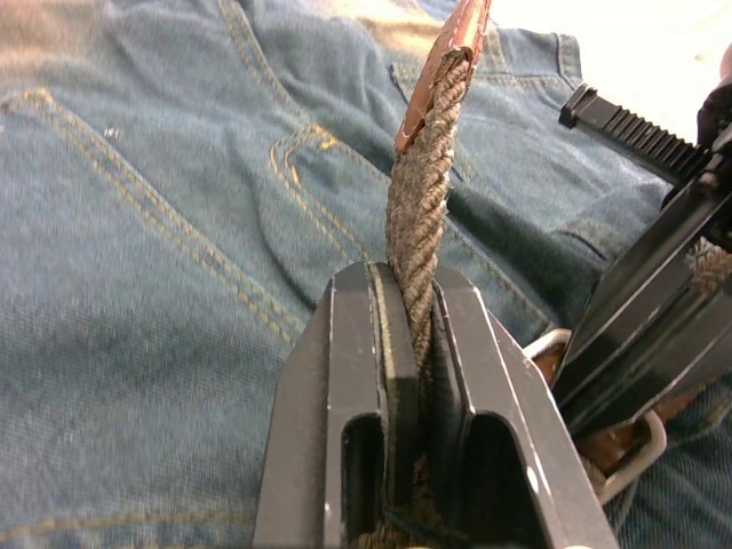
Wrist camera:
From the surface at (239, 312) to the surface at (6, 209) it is 3.3 inches.
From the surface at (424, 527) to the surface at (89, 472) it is 3.1 inches.
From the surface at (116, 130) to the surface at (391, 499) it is 7.0 inches.
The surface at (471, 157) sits 10.3 inches from the camera.
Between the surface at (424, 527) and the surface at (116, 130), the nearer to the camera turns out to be the surface at (424, 527).
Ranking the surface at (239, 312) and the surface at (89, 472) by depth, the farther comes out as the surface at (239, 312).
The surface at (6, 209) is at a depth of 5.6 inches.
